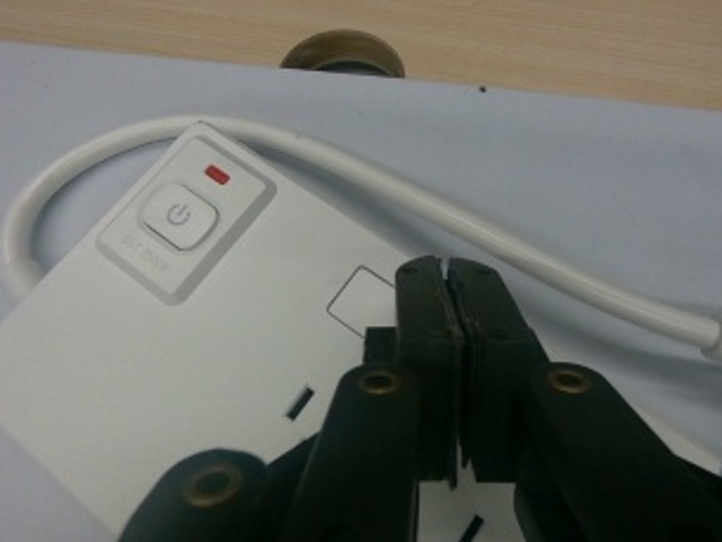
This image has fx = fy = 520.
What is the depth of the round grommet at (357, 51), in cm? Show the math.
True size ~ 4.2 cm
Opposite edges: (296, 47), (399, 55)
Size in pixels = sqrt((399 - 296)**2 + (55 - 47)**2) = 103 px
Distance = focal length * true size / size in pixels = 520 * 4.2 / 103 = 21.2 cm
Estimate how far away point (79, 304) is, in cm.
12.1
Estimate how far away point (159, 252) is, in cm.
12.2
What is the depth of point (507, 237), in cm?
12.7
